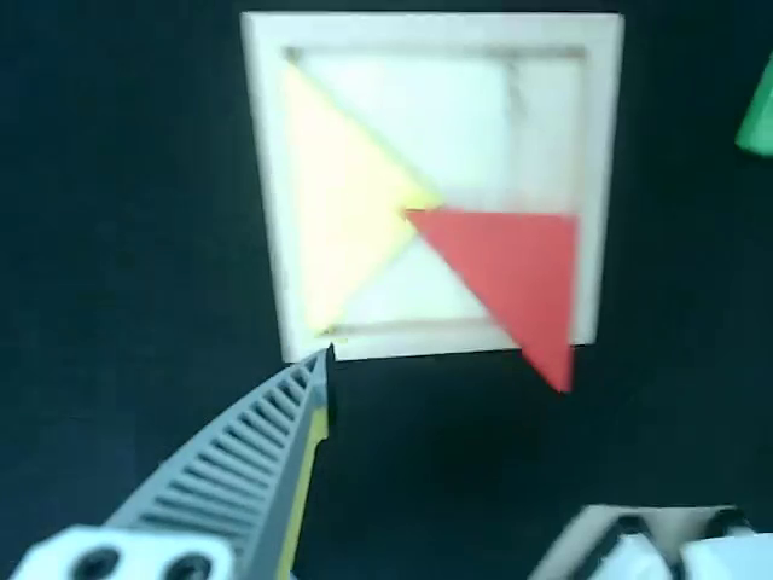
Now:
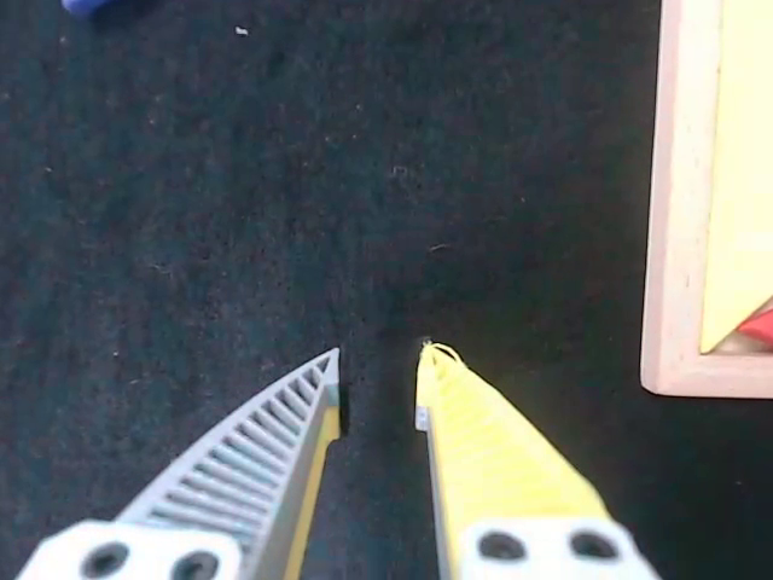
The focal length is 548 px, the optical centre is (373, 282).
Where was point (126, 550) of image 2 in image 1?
on the gripper
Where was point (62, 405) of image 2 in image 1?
out of view
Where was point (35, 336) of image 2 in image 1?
out of view
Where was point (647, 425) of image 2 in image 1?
hidden
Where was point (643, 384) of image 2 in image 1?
hidden
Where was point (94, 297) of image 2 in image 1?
out of view
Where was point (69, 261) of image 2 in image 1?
out of view
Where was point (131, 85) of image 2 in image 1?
out of view
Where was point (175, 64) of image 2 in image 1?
out of view
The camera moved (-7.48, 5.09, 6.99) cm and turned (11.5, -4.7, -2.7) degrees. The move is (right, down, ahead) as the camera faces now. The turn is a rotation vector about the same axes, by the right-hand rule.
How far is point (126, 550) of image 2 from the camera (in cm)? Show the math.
Match in image 1: it moves with the camera, so can't triangulate
Estimated depth ~ 7.1 cm
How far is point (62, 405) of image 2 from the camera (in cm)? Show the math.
Match in image 1: out of view, so can't triangulate
Estimated depth ~ 14.5 cm
